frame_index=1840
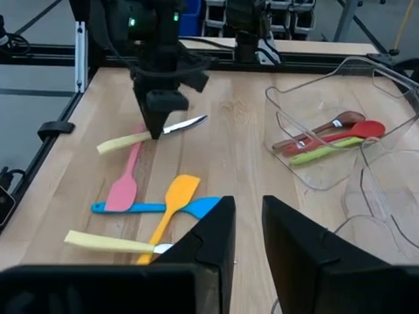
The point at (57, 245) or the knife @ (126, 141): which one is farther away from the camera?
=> Probably the knife @ (126, 141).
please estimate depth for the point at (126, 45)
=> Somewhere near 366 mm.
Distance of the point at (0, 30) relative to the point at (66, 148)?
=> I'd say 411 mm.
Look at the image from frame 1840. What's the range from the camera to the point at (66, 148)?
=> It's 506 mm away.
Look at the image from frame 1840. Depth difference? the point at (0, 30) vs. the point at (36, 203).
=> 259 mm farther.
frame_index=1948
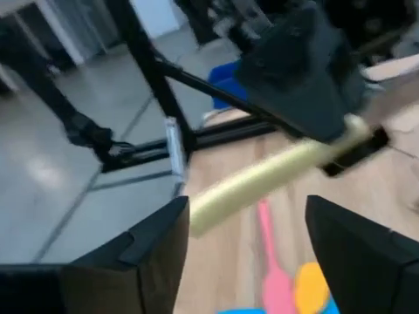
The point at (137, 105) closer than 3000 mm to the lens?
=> nope
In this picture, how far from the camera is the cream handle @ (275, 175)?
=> It's roughly 140 mm from the lens.
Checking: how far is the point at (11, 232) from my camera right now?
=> Somewhere near 2488 mm.
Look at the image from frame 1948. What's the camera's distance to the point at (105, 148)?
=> Somewhere near 766 mm.
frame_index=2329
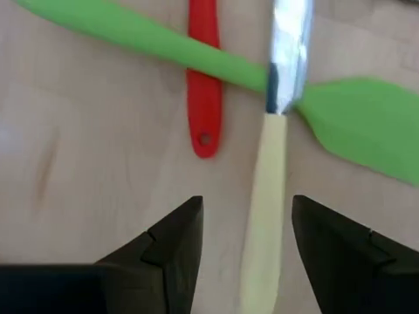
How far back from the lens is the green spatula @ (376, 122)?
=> That's 137 mm.
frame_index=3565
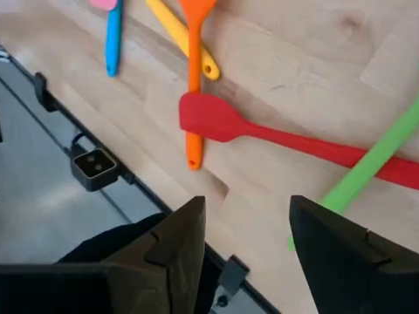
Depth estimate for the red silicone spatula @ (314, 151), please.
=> Estimated at 202 mm.
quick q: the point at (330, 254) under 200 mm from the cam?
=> yep
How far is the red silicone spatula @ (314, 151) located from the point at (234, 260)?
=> 164 mm or so.
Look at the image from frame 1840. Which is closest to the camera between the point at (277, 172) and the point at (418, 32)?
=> The point at (277, 172) is nearer the lens.
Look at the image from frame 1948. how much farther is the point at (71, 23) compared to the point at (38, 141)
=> The point at (71, 23) is farther by 810 mm.
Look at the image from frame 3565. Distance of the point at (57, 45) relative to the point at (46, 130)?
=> About 2487 mm.
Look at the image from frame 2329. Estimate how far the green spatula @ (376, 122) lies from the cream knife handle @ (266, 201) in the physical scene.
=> About 68 mm apart.
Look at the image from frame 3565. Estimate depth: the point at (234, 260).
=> Maybe 307 mm.
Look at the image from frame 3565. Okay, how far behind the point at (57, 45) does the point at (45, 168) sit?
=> The gap is 2432 mm.
